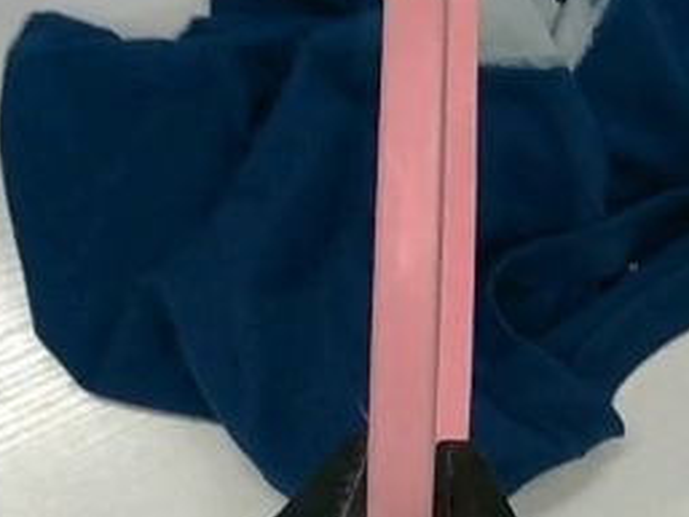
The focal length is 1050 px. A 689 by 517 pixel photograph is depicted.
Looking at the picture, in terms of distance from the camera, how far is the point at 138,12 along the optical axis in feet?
1.453

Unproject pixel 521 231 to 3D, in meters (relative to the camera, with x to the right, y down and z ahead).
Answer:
(0.068, -0.010, 0.397)

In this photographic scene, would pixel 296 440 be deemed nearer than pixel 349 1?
Yes

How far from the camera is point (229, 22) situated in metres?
0.421

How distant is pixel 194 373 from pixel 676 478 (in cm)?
19.2

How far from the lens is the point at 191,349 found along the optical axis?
14.37 inches

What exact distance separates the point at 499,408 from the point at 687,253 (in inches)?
4.37

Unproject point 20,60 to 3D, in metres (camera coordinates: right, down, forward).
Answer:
(-0.115, -0.070, 0.392)

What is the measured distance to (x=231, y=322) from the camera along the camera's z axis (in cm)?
35.8

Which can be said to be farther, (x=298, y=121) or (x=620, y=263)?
(x=620, y=263)

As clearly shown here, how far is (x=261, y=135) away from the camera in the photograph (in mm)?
369

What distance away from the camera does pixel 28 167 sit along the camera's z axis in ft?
1.279

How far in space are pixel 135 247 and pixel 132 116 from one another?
47mm

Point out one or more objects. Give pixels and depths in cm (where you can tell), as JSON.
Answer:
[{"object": "t-shirt", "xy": [186, 218], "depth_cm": 38.5}, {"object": "hanger", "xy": [419, 84]}]

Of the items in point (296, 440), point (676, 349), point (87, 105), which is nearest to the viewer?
point (296, 440)

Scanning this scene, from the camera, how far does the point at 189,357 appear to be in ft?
1.203

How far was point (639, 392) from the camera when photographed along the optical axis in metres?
0.410

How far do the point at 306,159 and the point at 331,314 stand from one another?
2.16 inches
